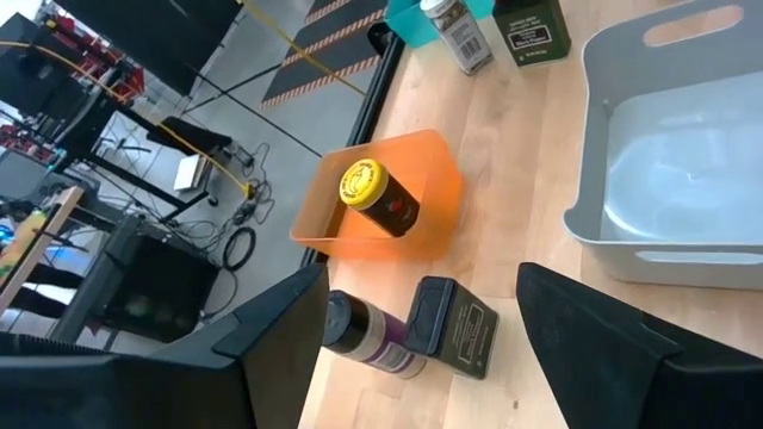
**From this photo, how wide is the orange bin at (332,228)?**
approx. 13.4 cm

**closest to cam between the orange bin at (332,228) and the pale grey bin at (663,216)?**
the pale grey bin

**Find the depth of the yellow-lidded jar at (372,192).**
approx. 34.1 cm

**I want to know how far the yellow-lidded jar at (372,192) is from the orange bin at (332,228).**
approx. 17.3 cm

